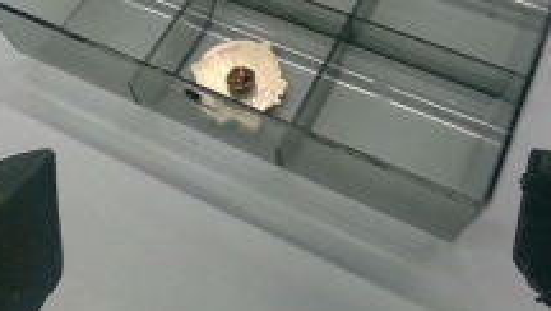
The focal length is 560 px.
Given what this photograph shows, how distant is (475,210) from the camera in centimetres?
15.2

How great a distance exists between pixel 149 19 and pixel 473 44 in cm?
13.4

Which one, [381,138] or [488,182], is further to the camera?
[381,138]

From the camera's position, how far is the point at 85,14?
238mm

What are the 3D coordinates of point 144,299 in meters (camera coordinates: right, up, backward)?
(-0.044, -0.048, -0.185)

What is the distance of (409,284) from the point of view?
18.6cm

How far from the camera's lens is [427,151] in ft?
0.672

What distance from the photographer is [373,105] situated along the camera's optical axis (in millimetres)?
213

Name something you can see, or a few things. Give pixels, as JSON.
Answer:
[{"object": "clear compartment box", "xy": [465, 182]}]

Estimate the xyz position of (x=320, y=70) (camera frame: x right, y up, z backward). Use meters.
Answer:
(0.015, 0.031, -0.199)

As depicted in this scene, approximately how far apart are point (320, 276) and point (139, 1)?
0.466 ft

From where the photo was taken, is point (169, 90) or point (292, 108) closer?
point (169, 90)

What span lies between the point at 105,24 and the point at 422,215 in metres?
0.153

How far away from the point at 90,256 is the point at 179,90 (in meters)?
0.068

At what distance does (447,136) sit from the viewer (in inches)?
8.13

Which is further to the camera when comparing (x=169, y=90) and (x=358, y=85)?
(x=358, y=85)

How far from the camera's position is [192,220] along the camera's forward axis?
0.646 ft

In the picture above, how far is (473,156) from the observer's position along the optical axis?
20.2 centimetres
